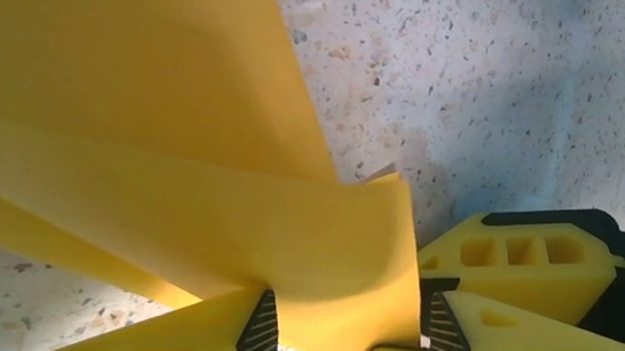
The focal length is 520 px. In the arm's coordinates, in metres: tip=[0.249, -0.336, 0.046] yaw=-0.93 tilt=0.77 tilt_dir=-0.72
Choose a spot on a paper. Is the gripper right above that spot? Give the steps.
Paper: at (321, 258)
Spot straight below the gripper: (300, 275)
Offset right in the picture: about 0.005 m
Offset up in the picture: about 0.001 m
Picture right, in the arm's axes = (cos(yaw), sin(yaw)) = (cos(-0.93), sin(-0.93)) = (0.598, -0.802)
Picture up, in the arm's axes = (-sin(yaw), cos(yaw)) = (0.802, 0.598)
Move = offset right * picture right + offset up * picture up = 0.005 * (0.598, -0.802) + 0.001 * (0.802, 0.598) = (0.004, -0.003) m
Goal = tip + move = (0.249, -0.336) + (0.004, -0.003) = (0.253, -0.339) m
Length of the move = sqrt(0.004^2 + (-0.003)^2) = 0.005 m
Lined up (within 0.02 m)? 0.005 < 0.02, so yes
